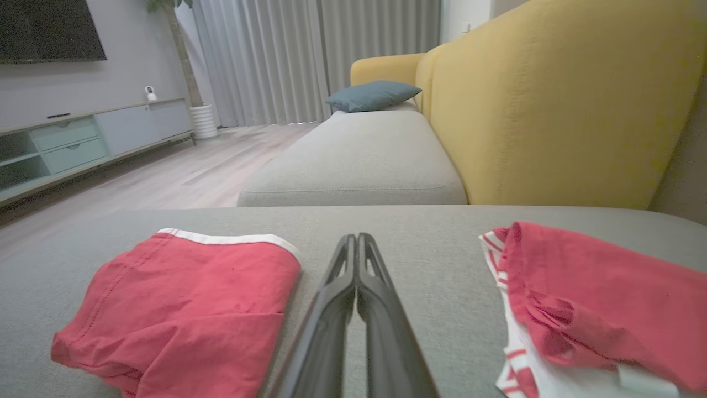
Query: I'm trying to figure out if the spot at [474, 381] or the spot at [327, 225] is closer to the camera. Which?
Result: spot at [474, 381]
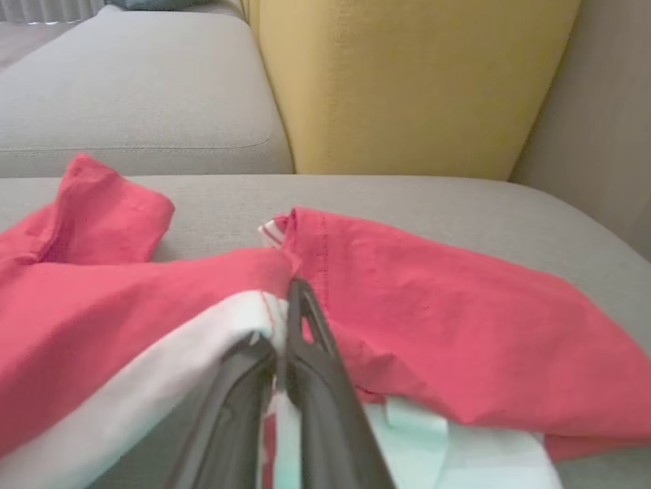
Query: I'm trying to figure out if the spot at [373, 305] or the yellow backrest @ [406, 50] is closer to the camera. Which?
Result: spot at [373, 305]
